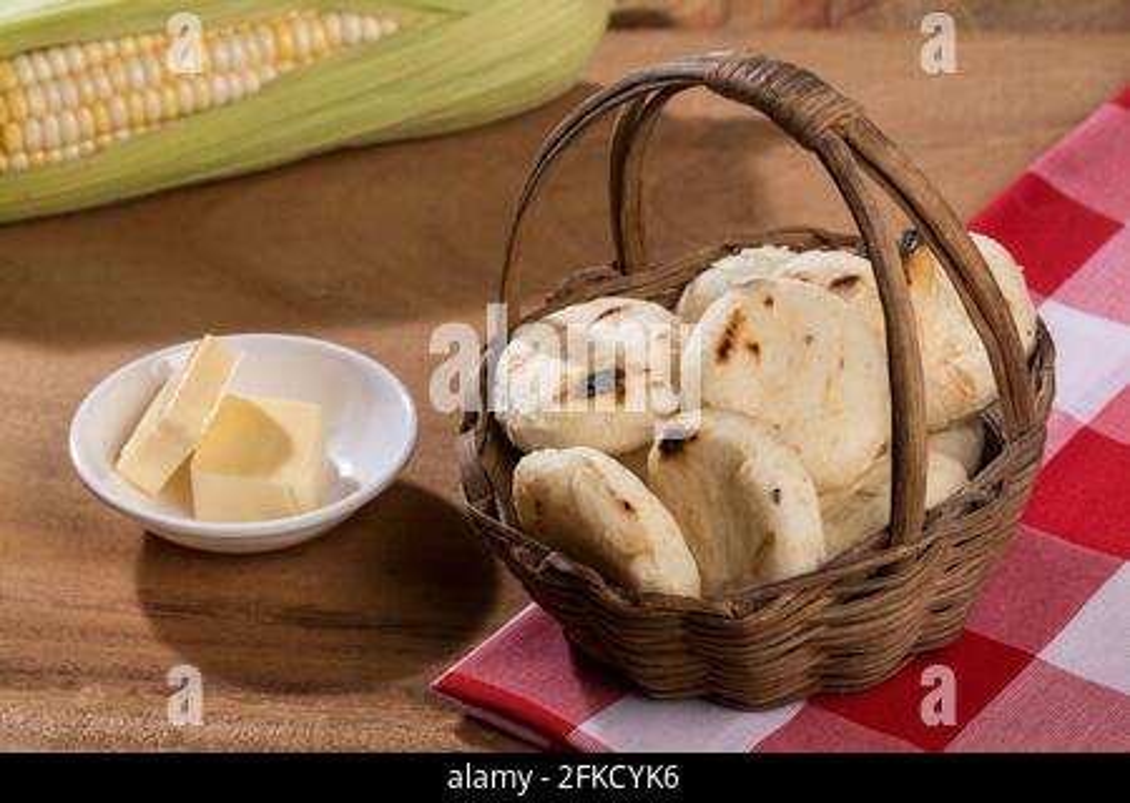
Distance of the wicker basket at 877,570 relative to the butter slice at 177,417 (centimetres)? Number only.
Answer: 22.4
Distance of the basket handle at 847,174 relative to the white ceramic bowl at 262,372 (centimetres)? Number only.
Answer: 25.7
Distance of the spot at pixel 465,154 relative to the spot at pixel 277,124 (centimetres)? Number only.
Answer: 7.5
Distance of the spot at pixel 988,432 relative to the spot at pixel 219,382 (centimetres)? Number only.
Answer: 23.0
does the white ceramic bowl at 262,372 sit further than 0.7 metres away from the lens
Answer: yes
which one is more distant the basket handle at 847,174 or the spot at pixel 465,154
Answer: spot at pixel 465,154
